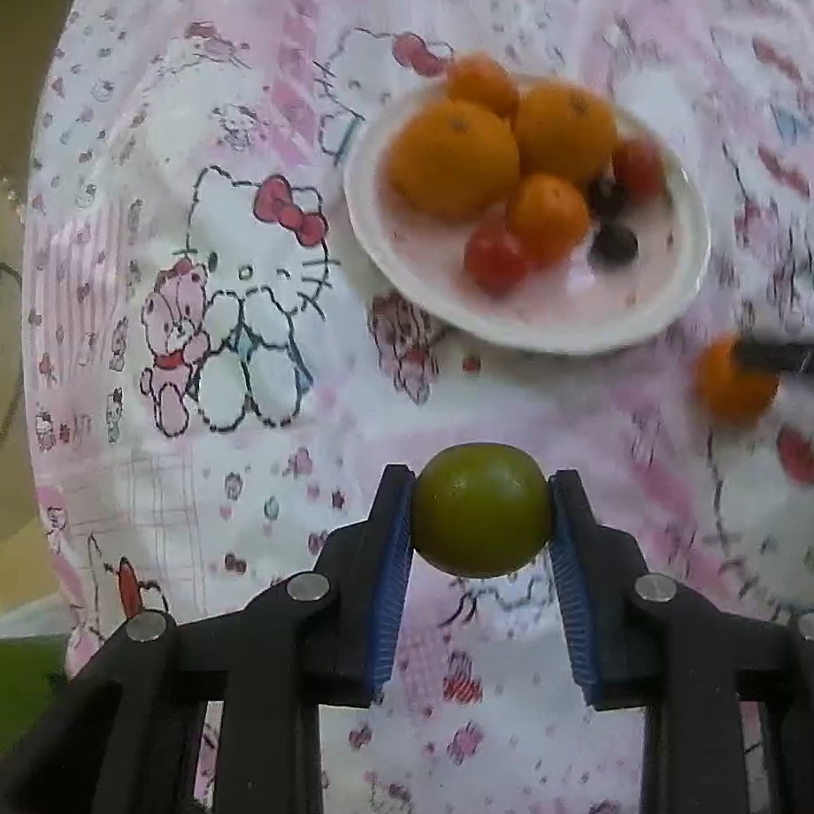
The estimated width of the red tomato at [497, 259] is 1 inch.
From where the picture was taken, the plate at [571, 308] is about 11 inches away.
Looking at the round green fruit at [482, 519] and the red tomato at [497, 259], the one further back is the red tomato.
Measured point to point, the red tomato at [497, 259] and the round green fruit at [482, 519] are 7 inches apart.
